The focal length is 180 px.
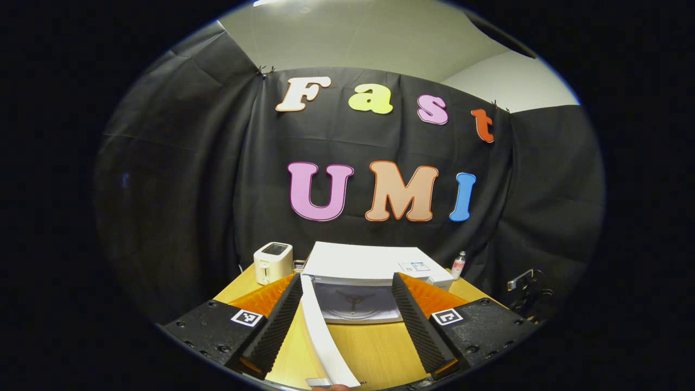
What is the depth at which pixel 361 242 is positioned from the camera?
802 mm

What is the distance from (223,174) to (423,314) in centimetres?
90.5

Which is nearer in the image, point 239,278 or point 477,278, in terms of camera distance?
point 239,278

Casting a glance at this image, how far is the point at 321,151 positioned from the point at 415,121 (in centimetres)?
50.6

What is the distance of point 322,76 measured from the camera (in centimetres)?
72.9

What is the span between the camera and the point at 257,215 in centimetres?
78.5

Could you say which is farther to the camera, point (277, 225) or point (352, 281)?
point (277, 225)

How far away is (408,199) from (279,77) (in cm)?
106.7

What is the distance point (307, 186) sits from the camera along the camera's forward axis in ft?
2.541

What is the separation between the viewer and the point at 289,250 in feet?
2.144

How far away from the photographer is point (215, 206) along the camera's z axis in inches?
25.29

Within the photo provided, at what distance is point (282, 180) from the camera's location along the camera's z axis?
774 millimetres

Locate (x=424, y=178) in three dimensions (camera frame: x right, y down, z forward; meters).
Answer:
(0.367, -0.118, 0.772)

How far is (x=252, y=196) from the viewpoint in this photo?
77.1 centimetres

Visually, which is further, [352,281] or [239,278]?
[239,278]

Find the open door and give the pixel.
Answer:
(320,331)

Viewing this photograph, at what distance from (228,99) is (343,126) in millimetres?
632

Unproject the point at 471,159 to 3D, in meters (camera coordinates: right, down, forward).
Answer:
(0.688, -0.257, 0.767)
